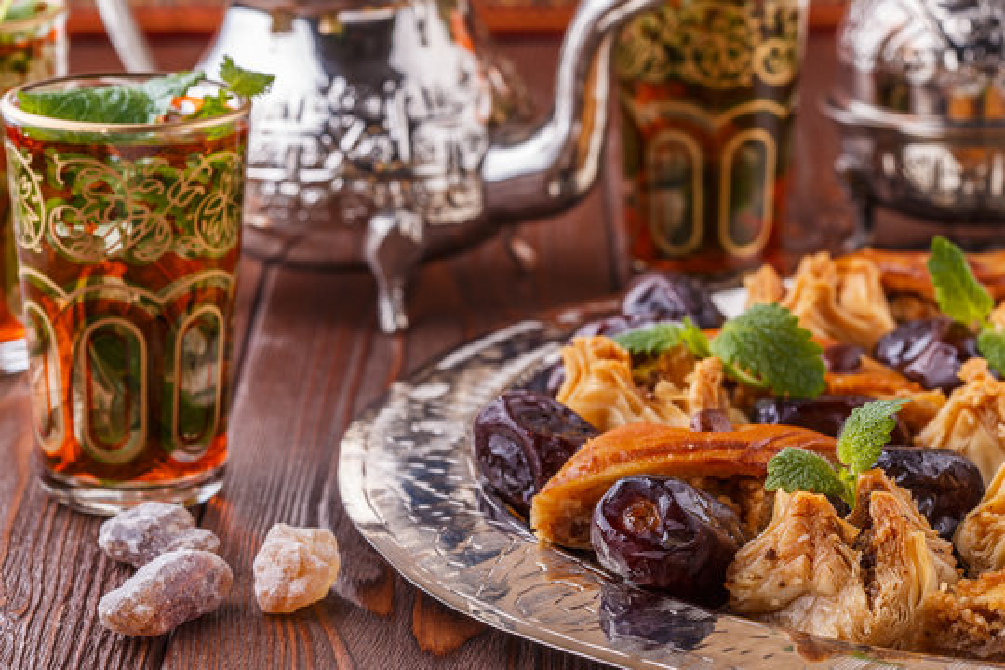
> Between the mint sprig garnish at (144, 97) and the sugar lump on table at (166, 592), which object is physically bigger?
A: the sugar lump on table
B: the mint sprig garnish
B
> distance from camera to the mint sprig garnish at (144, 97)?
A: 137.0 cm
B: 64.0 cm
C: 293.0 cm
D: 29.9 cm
B
